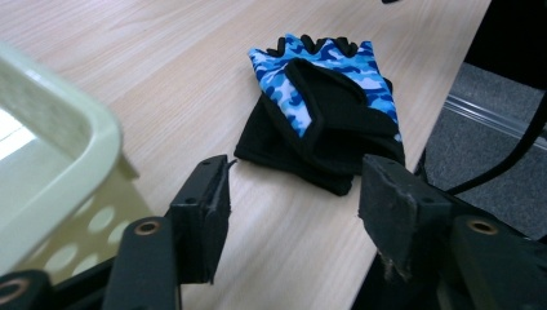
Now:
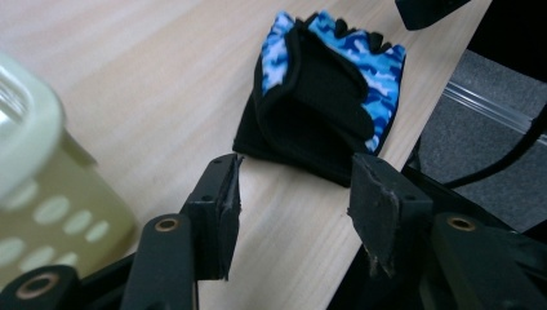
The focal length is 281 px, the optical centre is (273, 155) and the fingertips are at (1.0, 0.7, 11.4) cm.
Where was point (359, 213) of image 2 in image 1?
[371, 216]
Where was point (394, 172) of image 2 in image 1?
[408, 174]
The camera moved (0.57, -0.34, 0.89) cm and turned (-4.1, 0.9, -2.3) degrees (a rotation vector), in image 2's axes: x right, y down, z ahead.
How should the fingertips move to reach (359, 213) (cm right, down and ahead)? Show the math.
Same point in image 1: (371, 216)
Lens distortion: small
Corrected for the turn = (371, 216) rotated by (4.1, -0.9, 2.3) degrees = (363, 199)
Parallax in y = 199 - 213 = -14 px
Pixels from centre = 199 - 155 = 44 px
Depth = (focal length · move down - pixels from centre · move ahead) / parallax = (281 · (-0.34) - 44 · 0.89) / (-14) = (-95.54 - 39.16) / (-14) = -134.7 / (-14) = 9.6 cm
Right of the camera = (x - centre x) · depth / focal length = (359 - 273) · 9.6 / 281 = 2.9 cm
Down from the camera = (y - centre y) · depth / focal length = (213 - 155) · 9.6 / 281 = 2.0 cm
Offset = (right, down, depth) - fingertips = (2.9, 2.0, 9.6) - (1.0, 0.7, 11.4) = (1.9, 1.3, -1.8) cm
Between the fingers? yes
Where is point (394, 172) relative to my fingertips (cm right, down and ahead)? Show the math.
Same point in image 1: (408, 174)
Lens distortion: small
Corrected for the turn = (408, 174) rotated by (4.1, -0.9, 2.3) degrees = (402, 159)
Parallax in y = 159 - 172 = -13 px
Pixels from centre = 159 - 155 = 4 px
Depth = (focal length · move down - pixels from centre · move ahead) / parallax = (281 · (-0.34) - 4 · 0.89) / (-13) = (-95.54 - 3.56) / (-13) = -99.1 / (-13) = 7.6 cm
Right of the camera = (x - centre x) · depth / focal length = (394 - 273) · 7.6 / 281 = 3.3 cm
Down from the camera = (y - centre y) · depth / focal length = (172 - 155) · 7.6 / 281 = 0.5 cm
Offset = (right, down, depth) - fingertips = (3.3, 0.5, 7.6) - (1.0, 0.7, 11.4) = (2.3, -0.2, -3.8) cm
Between the fingers? maybe
